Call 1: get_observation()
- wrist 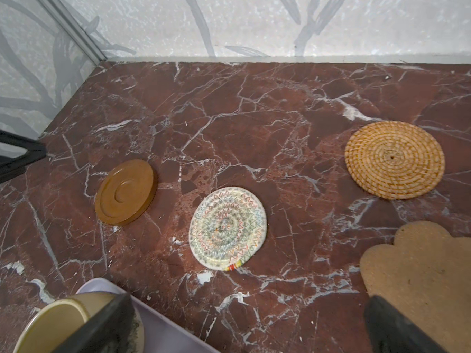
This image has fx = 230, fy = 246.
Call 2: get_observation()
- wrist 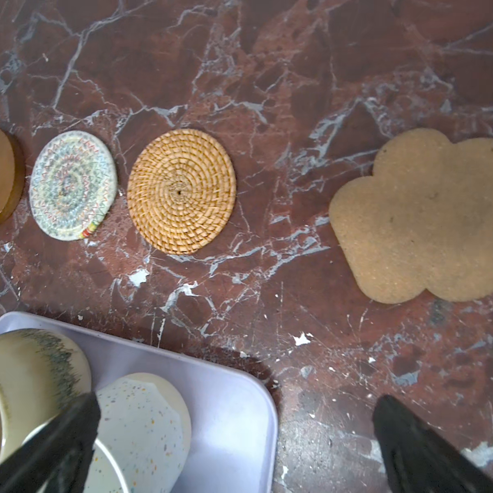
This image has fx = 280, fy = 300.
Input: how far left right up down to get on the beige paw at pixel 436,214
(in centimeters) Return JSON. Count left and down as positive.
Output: {"left_cm": -14.6, "down_cm": -1.9}
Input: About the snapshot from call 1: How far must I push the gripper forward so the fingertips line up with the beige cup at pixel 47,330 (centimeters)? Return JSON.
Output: {"value_cm": 8.2}
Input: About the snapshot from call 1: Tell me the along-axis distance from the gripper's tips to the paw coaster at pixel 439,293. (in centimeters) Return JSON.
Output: {"value_cm": 8.2}
